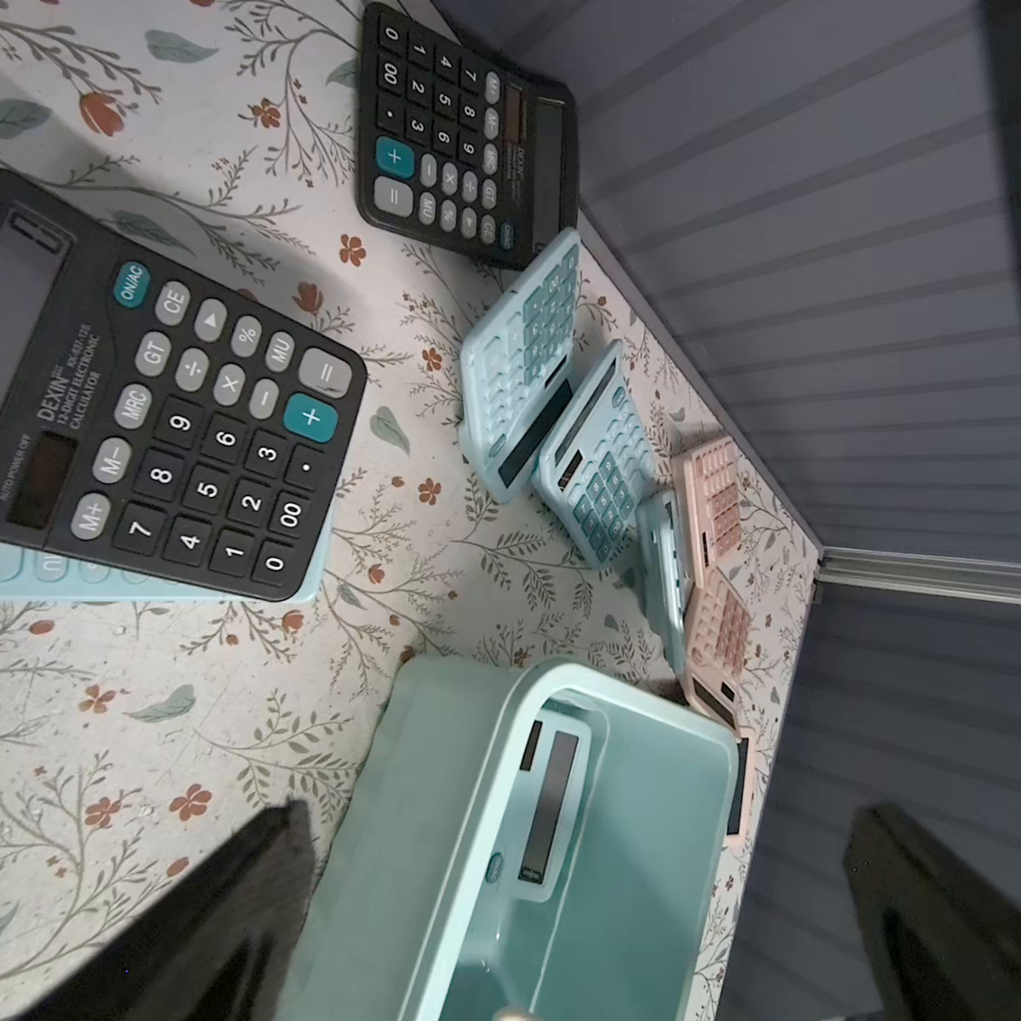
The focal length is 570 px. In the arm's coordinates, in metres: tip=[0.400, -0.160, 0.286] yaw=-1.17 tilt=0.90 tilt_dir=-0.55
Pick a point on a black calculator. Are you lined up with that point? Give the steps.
Black calculator: at (110, 398)
Going straight down, the gripper lands at: (178, 623)
Offset right in the image: about -0.032 m
Offset up in the image: about 0.093 m
Image right, in the arm's axes = (cos(yaw), sin(yaw)) = (cos(-1.17), sin(-1.17)) = (0.390, -0.921)
Image up, in the arm's axes = (-sin(yaw), cos(yaw)) = (0.921, 0.390)
Move = offset right * image right + offset up * image up = -0.032 * (0.390, -0.921) + 0.093 * (0.921, 0.390) = (0.073, 0.066) m
Goal = tip + move = (0.400, -0.160) + (0.073, 0.066) = (0.473, -0.094) m
Distance to move = sqrt(0.073^2 + 0.066^2) = 0.098 m
Lined up (within 0.02 m)? 0.098 >= 0.02, so no
